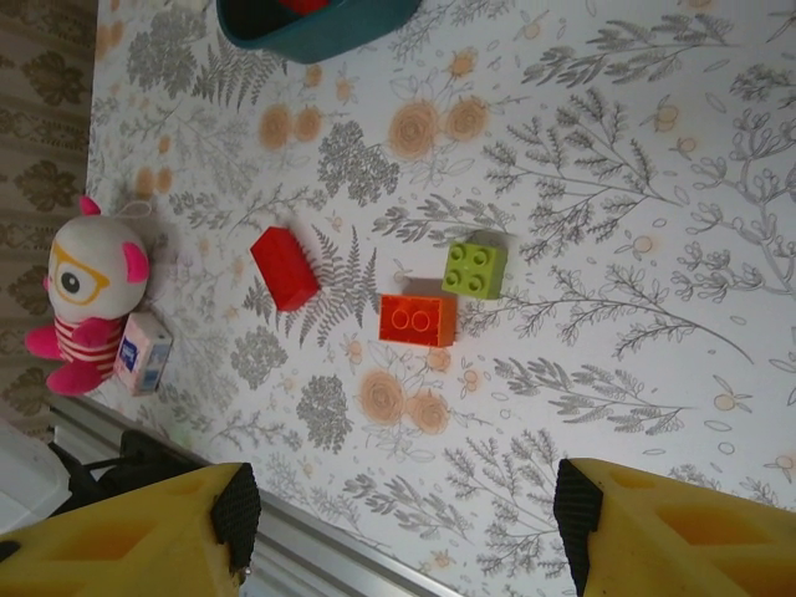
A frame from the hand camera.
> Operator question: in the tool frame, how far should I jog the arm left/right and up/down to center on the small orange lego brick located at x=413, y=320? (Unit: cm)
right: 0.8 centimeters, then down: 7.6 centimeters
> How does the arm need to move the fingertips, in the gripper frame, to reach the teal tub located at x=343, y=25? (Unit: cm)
left: 3.8 centimeters, then up: 10.1 centimeters, then forward: 30.6 centimeters
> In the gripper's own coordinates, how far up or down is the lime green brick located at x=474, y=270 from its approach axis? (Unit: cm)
down: 3.8 centimeters
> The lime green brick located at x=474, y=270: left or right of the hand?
right
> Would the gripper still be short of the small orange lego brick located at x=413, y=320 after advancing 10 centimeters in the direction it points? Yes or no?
yes
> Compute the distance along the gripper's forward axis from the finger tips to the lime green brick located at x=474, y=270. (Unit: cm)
around 20.6 centimeters
